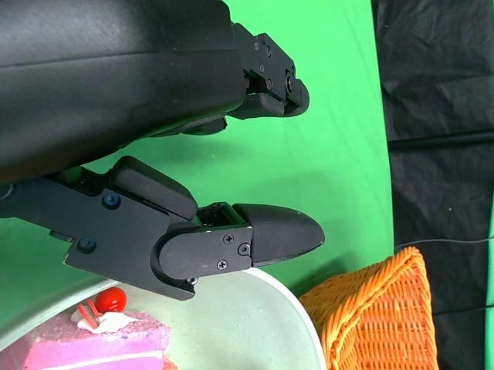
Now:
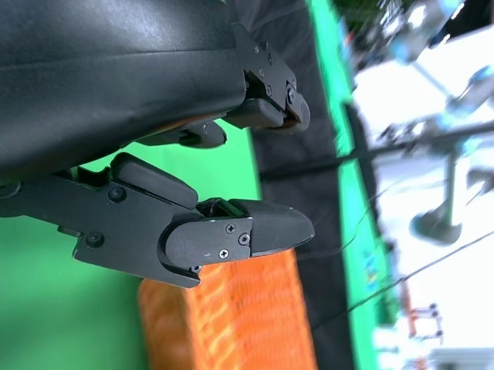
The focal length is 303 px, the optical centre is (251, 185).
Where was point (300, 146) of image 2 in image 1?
[446, 113]
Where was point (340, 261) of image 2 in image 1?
[483, 253]
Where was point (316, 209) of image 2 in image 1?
[458, 189]
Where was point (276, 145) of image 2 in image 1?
[413, 110]
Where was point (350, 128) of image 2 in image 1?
out of view
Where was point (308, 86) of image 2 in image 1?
[468, 33]
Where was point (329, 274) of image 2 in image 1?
[466, 264]
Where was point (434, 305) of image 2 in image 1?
out of view
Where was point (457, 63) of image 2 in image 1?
out of view
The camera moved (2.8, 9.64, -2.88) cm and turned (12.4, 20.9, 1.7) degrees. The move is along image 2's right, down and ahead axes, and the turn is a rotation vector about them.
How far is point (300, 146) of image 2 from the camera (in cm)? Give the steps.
In image 1: (446, 113)
Lens distortion: small
Corrected for the turn = (446, 113) rotated by (-12.4, -20.9, -1.7) degrees = (311, 182)
Shift in y = 182 - 146 = 36 px
Pixels from centre = 182 - 185 = -3 px
Depth = (focal length * move down - pixels from centre * move ahead) / shift = (303 * 9.64 - (-3) * (-2.88)) / 36 = (2920.92 - 8.64) / 36 = 2912.28 / 36 = 80.9 cm
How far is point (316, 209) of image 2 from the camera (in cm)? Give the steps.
In image 1: (458, 189)
Lens distortion: small
Corrected for the turn = (458, 189) rotated by (-12.4, -20.9, -1.7) degrees = (327, 247)
Shift in y = 247 - 209 = 38 px
Pixels from centre = 247 - 185 = 62 px
Depth = (focal length * move down - pixels from centre * move ahead) / shift = (303 * 9.64 - 62 * (-2.88)) / 38 = (2920.92 - (-178.56)) / 38 = 3099.48 / 38 = 81.6 cm
